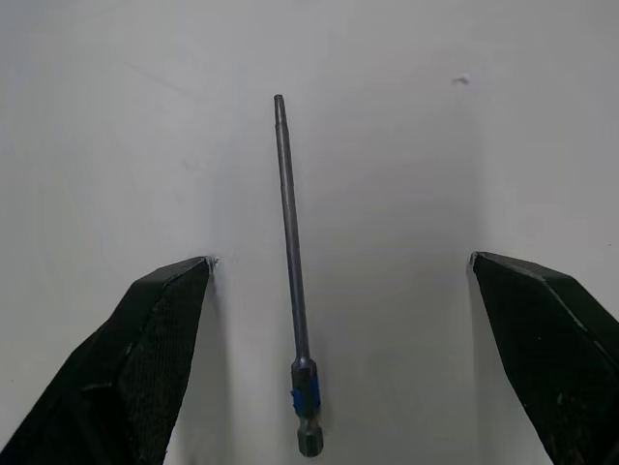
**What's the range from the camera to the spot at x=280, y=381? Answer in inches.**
around 4.0 inches

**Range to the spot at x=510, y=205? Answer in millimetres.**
around 105 millimetres

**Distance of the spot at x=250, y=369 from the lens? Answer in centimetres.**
around 10.3 centimetres

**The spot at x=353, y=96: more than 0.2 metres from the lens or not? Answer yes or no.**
no

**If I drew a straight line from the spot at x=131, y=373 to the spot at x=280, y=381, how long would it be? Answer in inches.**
around 2.0 inches

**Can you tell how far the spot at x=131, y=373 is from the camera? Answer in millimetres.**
around 61 millimetres

